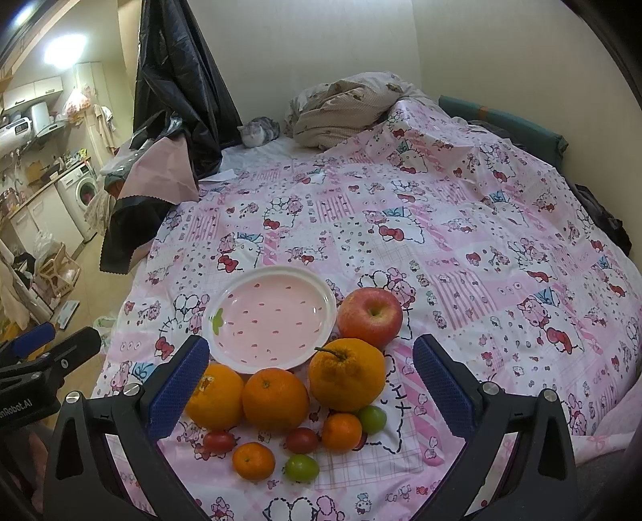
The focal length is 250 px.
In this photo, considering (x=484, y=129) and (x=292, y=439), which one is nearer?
(x=292, y=439)

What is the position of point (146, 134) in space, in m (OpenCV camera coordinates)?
(-0.746, -0.601, 0.819)

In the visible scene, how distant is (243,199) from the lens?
0.659m

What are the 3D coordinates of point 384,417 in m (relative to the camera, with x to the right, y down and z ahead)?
(0.079, 0.161, 0.220)

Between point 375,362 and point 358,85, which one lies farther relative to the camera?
point 358,85

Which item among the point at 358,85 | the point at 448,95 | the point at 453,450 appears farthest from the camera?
the point at 448,95

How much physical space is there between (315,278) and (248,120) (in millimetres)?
1423

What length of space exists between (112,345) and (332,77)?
68.69 inches

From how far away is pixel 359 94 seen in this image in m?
0.733

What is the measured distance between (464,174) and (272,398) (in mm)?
701

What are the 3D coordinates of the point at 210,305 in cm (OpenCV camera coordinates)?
(-16.0, 6.3, 36.6)

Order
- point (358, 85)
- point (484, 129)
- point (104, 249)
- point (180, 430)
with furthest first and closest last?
point (358, 85) > point (484, 129) > point (104, 249) > point (180, 430)

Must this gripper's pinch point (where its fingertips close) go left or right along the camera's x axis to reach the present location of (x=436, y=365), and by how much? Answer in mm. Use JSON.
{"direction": "right", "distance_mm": 49}

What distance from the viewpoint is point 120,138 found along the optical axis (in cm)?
217.2

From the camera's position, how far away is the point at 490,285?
0.322 metres

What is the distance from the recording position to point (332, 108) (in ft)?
2.653

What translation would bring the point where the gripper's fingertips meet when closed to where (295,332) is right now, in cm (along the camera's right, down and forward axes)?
(-2.4, 5.9, 21.9)

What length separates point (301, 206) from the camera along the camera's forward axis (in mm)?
608

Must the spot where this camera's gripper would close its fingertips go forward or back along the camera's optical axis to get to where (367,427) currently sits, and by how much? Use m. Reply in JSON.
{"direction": "forward", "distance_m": 0.085}

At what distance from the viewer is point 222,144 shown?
4.264ft

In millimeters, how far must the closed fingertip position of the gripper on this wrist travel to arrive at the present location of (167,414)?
84

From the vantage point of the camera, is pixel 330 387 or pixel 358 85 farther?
pixel 358 85

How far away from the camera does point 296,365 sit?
277mm

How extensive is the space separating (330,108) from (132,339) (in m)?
0.958

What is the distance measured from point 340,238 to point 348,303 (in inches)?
8.70

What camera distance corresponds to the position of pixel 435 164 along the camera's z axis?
0.633m

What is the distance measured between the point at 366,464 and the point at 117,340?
452mm
